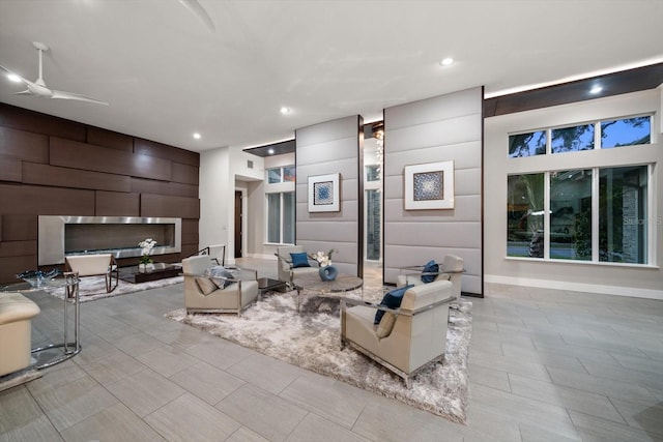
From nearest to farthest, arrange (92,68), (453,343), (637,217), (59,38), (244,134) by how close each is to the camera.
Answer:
(453,343) < (59,38) < (92,68) < (637,217) < (244,134)

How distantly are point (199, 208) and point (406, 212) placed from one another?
689 cm

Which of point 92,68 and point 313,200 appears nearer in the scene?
point 92,68

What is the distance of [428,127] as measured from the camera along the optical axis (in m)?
4.90

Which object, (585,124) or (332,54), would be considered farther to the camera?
(585,124)

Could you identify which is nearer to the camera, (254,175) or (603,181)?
(603,181)

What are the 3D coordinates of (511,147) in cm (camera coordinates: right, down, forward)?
(389, -159, 562)

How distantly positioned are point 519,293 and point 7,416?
6.40 m

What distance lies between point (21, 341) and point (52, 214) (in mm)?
5240

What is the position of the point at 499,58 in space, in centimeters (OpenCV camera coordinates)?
(239, -230, 369)

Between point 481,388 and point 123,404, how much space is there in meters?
2.71

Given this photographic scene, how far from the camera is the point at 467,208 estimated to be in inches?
180

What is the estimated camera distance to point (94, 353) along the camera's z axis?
261cm

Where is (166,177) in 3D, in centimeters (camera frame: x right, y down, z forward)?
(-500, -132, 788)

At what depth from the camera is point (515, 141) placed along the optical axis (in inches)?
221

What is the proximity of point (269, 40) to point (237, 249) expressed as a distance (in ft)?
26.0

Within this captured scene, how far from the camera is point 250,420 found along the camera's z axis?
1.74m

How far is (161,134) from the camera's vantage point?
700cm

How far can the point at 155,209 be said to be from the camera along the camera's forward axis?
25.0ft

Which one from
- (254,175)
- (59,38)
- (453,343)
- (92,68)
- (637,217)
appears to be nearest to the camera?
(453,343)

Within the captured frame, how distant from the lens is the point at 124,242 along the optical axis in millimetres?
7375

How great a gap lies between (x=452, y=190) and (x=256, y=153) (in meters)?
6.78

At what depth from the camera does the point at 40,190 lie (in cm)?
566
